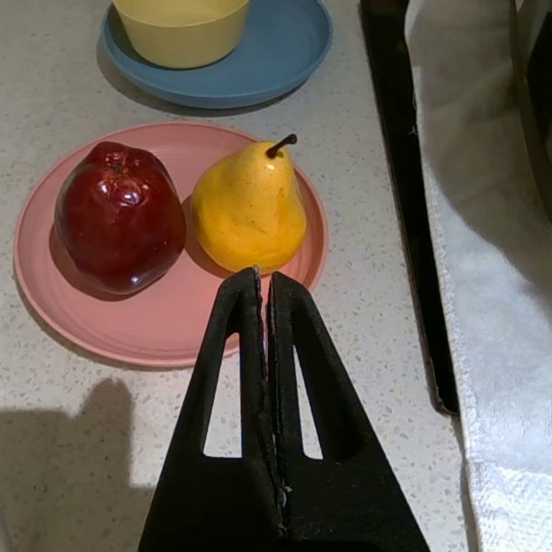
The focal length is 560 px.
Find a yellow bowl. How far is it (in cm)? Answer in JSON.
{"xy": [184, 32], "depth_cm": 43.1}
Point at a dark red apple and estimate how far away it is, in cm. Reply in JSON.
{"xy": [119, 223], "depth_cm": 27.9}
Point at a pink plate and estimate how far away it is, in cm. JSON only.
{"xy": [142, 330], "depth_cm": 32.0}
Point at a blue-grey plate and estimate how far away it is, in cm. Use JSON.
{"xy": [279, 52], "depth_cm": 47.4}
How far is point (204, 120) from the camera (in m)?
0.437
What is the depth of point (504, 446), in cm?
29.2
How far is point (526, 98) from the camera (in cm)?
35.7
